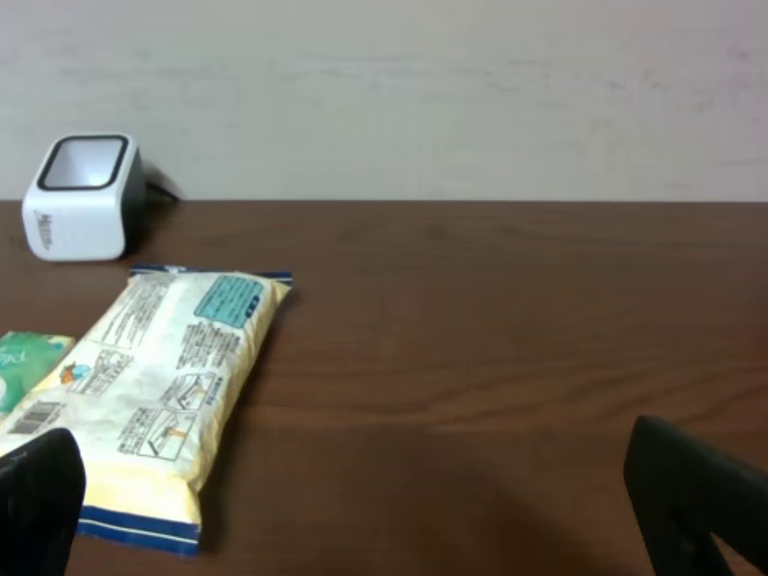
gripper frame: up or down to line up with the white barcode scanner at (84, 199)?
Down
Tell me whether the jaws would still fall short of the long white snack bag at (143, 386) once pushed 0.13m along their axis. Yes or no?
Yes
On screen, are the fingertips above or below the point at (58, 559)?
Above
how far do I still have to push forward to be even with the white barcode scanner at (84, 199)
~0.378m
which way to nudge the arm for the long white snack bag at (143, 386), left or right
Left
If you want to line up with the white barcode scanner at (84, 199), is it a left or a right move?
Left
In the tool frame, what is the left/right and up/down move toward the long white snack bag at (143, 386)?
Left: 0.113m, down: 0.106m
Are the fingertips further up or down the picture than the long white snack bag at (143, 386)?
Down
